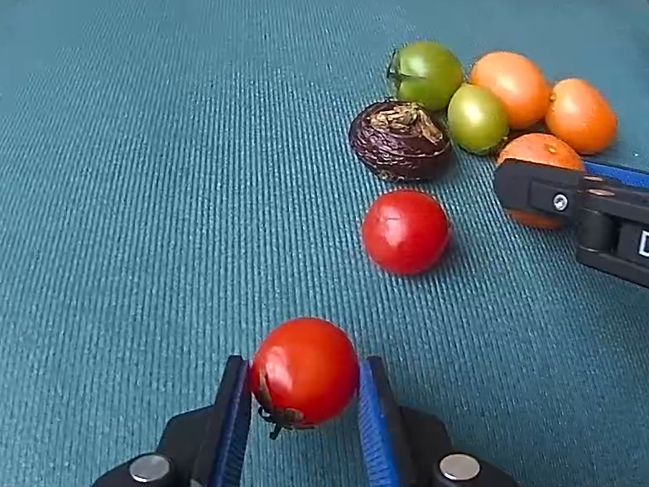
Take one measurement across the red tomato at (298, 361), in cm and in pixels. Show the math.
Actual size: about 2.6 cm
Edges: (281, 324), (326, 422)
Apparent size = sqrt((326 - 281)^2 + (422 - 324)^2) = 108 px
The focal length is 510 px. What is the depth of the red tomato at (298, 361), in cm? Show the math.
Distance from the camera = focal length * actual size / apparent size = 510 * 2.6 / 108 = 12.3 cm
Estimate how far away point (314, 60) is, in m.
0.257
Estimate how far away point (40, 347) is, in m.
0.147
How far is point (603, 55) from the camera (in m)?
0.313
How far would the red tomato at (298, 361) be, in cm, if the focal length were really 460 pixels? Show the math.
Distance from the camera = focal length * actual size / apparent size = 460 * 2.6 / 108 = 11.1 cm
